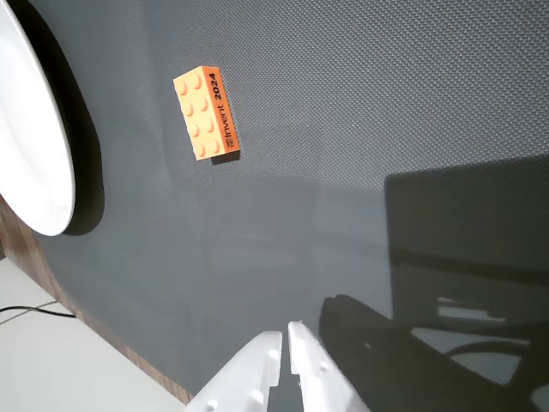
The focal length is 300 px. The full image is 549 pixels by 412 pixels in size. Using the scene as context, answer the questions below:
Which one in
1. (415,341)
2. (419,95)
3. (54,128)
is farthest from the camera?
(54,128)

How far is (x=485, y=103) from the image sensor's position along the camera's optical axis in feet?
0.251

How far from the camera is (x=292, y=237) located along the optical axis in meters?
0.129

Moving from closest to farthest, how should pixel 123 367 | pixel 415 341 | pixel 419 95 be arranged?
1. pixel 419 95
2. pixel 415 341
3. pixel 123 367

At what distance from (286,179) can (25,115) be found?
9.38 inches

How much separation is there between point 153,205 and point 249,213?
0.076m

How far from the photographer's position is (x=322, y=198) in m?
0.114

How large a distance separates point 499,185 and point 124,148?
0.590 feet

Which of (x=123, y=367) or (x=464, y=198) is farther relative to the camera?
(x=123, y=367)

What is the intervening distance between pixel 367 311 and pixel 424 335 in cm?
2.0

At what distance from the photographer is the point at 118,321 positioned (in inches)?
11.61

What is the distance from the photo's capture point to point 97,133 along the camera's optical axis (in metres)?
0.195

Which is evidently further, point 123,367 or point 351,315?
point 123,367

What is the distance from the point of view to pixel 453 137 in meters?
0.083

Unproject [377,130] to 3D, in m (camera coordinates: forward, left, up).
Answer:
(0.094, -0.040, 0.030)

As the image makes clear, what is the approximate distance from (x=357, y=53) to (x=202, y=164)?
0.083 metres

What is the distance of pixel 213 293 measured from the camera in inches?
7.08

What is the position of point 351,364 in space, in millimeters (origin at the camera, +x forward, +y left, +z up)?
(134, -45, -62)

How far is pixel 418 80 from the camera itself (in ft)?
0.273

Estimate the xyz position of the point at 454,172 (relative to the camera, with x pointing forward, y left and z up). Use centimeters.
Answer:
(8.6, -5.8, 1.5)

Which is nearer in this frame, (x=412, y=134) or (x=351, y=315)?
(x=412, y=134)

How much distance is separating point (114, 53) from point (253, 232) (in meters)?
0.119

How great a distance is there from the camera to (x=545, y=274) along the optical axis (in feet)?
0.264
